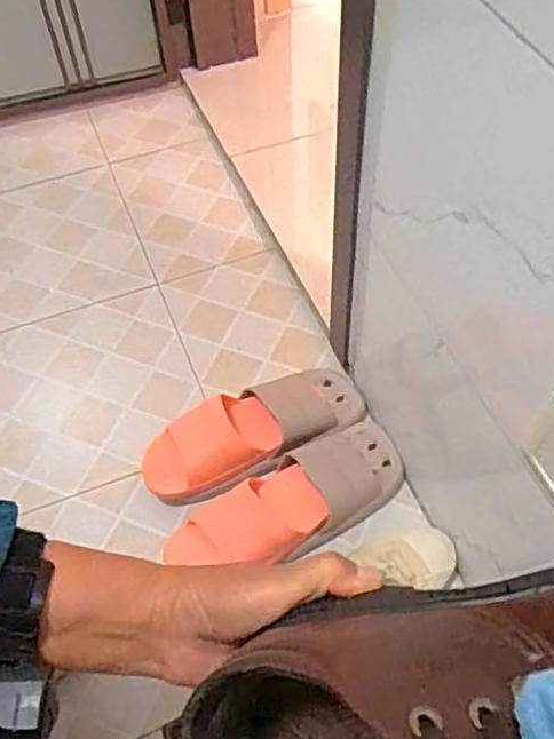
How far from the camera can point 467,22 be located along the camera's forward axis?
0.570 m

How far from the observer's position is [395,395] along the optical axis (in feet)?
3.112

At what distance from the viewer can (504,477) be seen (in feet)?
2.922

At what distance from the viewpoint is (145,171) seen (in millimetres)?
1245

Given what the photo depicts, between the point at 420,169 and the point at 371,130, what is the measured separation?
5.9 centimetres

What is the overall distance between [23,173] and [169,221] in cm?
27.7

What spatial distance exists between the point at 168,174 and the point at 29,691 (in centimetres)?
100.9

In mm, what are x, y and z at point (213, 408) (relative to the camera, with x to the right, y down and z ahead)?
(-77, 48, 906)

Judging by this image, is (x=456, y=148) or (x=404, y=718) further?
(x=456, y=148)

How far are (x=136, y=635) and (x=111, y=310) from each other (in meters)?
0.767

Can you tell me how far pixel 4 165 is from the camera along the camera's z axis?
4.183ft

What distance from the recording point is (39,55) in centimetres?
128.3

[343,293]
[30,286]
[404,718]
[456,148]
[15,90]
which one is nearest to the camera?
[404,718]

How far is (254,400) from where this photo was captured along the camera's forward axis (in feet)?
3.044

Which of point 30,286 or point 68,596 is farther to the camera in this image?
point 30,286

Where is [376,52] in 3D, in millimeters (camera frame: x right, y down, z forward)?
(84, -268, 629)

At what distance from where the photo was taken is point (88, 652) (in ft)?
1.236

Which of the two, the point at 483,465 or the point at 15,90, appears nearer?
the point at 483,465

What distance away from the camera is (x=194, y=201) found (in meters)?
1.206

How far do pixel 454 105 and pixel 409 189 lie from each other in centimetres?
9.8

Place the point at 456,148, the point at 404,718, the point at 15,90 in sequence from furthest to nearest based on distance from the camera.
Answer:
the point at 15,90, the point at 456,148, the point at 404,718

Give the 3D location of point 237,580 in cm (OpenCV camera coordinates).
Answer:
(-2.0, 10.6, 37.2)

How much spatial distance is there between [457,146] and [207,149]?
68.0 cm
